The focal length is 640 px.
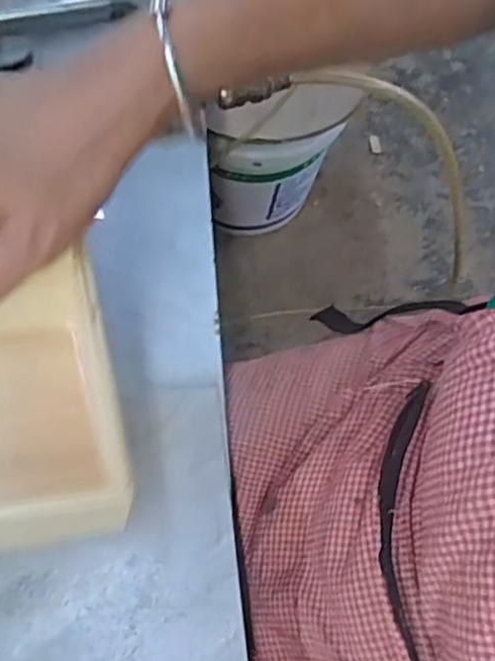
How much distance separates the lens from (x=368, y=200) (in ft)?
4.21

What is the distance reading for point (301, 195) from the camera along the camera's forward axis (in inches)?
46.18

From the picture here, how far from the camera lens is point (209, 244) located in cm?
43.0

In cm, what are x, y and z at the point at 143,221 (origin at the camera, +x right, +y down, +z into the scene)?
(-7.0, -6.7, 43.9)

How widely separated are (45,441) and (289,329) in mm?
822

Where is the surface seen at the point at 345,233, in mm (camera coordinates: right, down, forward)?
(177, -163, 1245)

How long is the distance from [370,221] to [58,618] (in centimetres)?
105.0

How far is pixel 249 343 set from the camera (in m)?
1.14

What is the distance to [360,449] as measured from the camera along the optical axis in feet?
1.27

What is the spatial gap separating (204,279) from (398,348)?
143 mm

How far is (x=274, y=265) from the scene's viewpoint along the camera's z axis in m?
1.19

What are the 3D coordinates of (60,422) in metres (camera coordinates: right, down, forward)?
(-0.098, 0.050, 0.323)

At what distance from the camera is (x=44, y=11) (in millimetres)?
450

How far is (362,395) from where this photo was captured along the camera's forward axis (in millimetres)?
409

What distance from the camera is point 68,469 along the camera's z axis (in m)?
0.31

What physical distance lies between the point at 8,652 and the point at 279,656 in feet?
0.54
